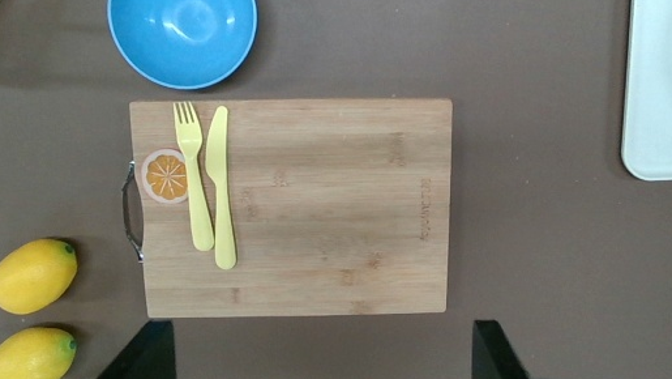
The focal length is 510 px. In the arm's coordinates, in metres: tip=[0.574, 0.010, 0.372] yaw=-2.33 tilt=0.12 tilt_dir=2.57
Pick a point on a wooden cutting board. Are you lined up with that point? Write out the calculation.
Wooden cutting board: pixel (313, 208)
Where the gripper would land: (338, 128)
Offset right in the picture ≈ -0.028 m
Offset up in the picture ≈ -0.085 m
Picture right, in the arm's axes = (cos(yaw), sin(yaw)) = (cos(-2.33), sin(-2.33)) = (-0.688, -0.725)
Picture up, in the arm's axes = (-sin(yaw), cos(yaw)) = (0.725, -0.688)
Move = offset right × picture right + offset up × picture up = -0.028 × (-0.688, -0.725) + (-0.085) × (0.725, -0.688) = (-0.042, 0.079) m
Target = tip + move = (0.574, 0.010) + (-0.042, 0.079) = (0.532, 0.089) m
Distance to move = √((-0.042)² + 0.079²) = 0.089 m
Lined up (within 0.02 m)? 0.089 ≥ 0.02, so no
